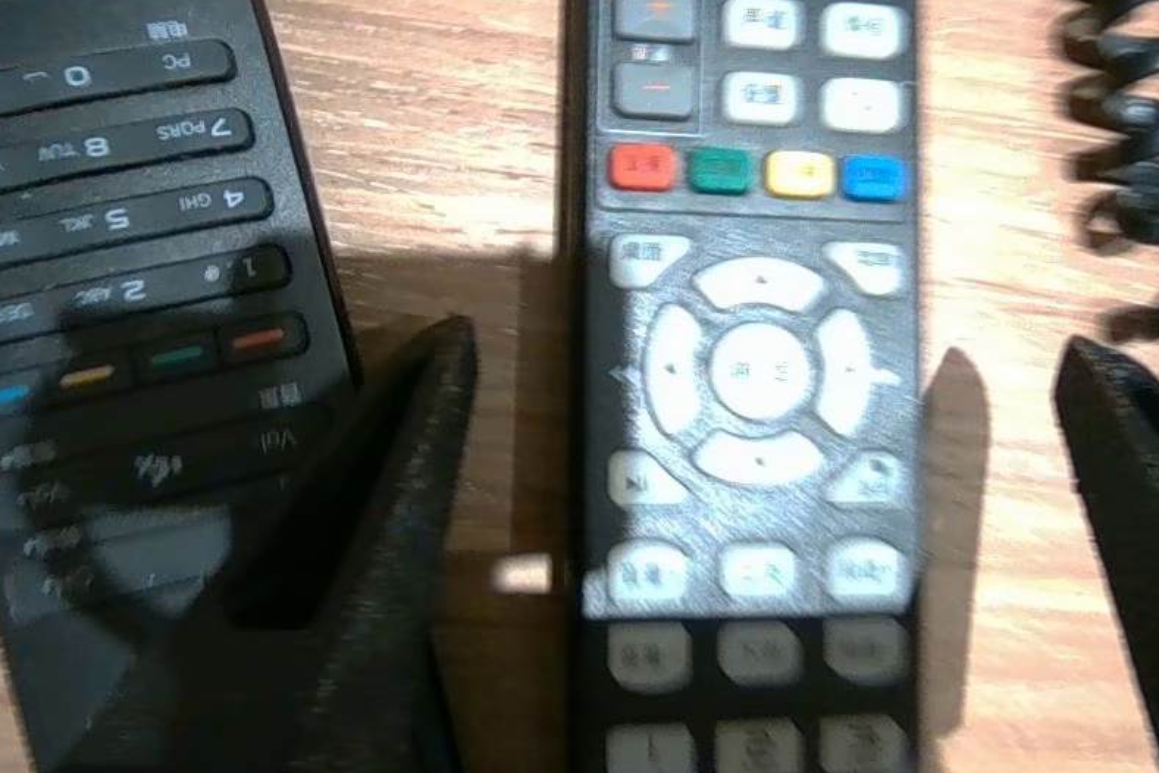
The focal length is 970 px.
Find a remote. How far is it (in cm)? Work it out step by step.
Pixel: (749, 460)
Edges: (578, 372), (916, 369)
Span in pixels = √((916 − 578)² + (372 − 369)²) = 338 px
Physical span ≈ 4.3 cm
Distance = focal length × physical span / span in pixels = 970 × 4.3 / 338 = 12.3 cm
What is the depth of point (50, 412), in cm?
11.0
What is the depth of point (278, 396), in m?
0.116
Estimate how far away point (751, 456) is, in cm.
12.0
